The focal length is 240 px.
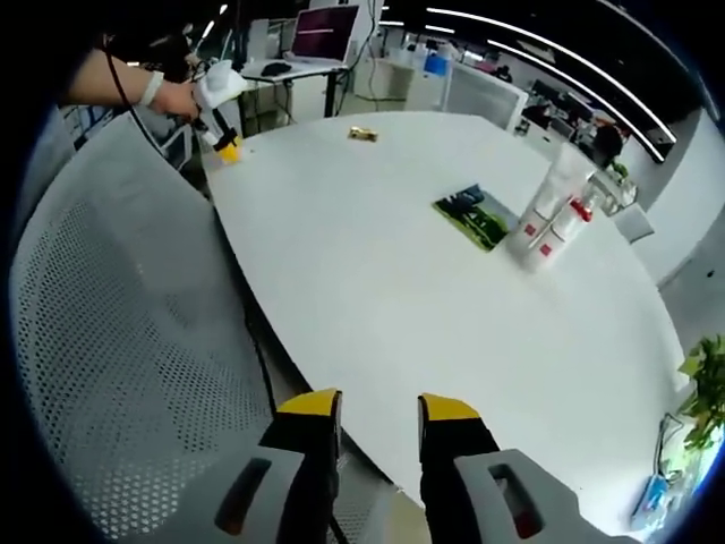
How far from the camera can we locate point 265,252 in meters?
0.252

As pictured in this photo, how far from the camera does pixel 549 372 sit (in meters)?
0.225

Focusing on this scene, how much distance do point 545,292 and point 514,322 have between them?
97mm

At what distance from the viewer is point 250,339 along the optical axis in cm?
21.1

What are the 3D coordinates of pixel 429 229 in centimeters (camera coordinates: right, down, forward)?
(7.1, -7.4, 31.4)

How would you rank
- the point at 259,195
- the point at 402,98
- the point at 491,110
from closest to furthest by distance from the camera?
the point at 259,195 < the point at 491,110 < the point at 402,98

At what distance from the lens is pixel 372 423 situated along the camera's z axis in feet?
0.581

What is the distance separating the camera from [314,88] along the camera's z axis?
4.647 feet

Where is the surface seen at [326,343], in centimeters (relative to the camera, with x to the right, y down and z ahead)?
(-4.6, 5.4, 20.9)

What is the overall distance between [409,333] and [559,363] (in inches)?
8.34

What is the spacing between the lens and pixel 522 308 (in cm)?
26.9

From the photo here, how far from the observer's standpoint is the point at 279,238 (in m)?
0.266

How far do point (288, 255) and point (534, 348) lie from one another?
0.312 meters

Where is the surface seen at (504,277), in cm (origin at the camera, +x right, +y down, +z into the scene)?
(17.3, -0.9, 29.3)

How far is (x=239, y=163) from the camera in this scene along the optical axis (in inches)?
13.67

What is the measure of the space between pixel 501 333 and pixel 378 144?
423mm

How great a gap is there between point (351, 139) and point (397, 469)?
1.785 feet

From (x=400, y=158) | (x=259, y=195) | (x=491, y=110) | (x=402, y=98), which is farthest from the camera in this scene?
(x=402, y=98)

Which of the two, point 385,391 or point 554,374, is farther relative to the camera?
point 554,374

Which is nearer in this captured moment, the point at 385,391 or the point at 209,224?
the point at 385,391

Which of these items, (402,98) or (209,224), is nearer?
(209,224)

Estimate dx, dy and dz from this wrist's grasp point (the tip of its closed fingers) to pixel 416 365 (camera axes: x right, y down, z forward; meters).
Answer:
(0.025, 0.020, 0.084)

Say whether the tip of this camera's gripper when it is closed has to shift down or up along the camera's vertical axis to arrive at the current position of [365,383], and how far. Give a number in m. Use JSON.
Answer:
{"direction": "down", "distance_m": 0.031}

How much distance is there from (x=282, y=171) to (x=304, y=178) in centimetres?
4.6

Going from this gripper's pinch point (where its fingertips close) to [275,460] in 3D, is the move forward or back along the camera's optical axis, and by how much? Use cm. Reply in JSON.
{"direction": "back", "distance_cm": 7.6}

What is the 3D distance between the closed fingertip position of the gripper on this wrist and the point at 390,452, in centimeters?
9.3

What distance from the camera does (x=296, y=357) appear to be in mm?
197
